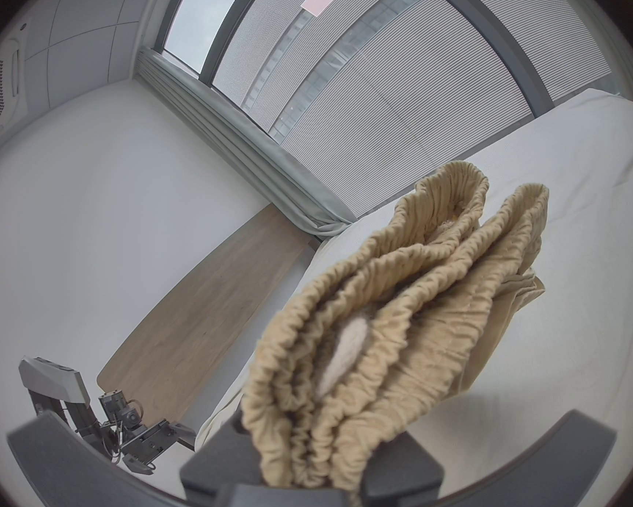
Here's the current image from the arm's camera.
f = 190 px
Where along the depth axis is point (248, 218), counting from the camera?
1: 55 centimetres
2: 120 centimetres
3: 567 centimetres
4: 261 centimetres
Answer: 2
Find the depth of point (323, 201).
1: 210 centimetres
2: 69 centimetres
3: 367 centimetres
4: 120 centimetres
Answer: 4
Please determine how far apart point (231, 324) and point (344, 245) are.
1: 151 centimetres
2: 221 centimetres
3: 70 centimetres
4: 103 centimetres
Answer: 3
Of point (231, 324) and point (344, 245), which lies nearer to the camera?
1: point (344, 245)
2: point (231, 324)
Answer: 2
When you look at this picture and think about how far things are from the camera, which would you say is nearer, point (199, 311) or point (200, 118)?
1: point (199, 311)
2: point (200, 118)
Answer: 1
So how far away from us is point (418, 137) in this picture?
1: 88 centimetres
2: 410 centimetres
3: 886 centimetres
4: 190 centimetres
Answer: 1
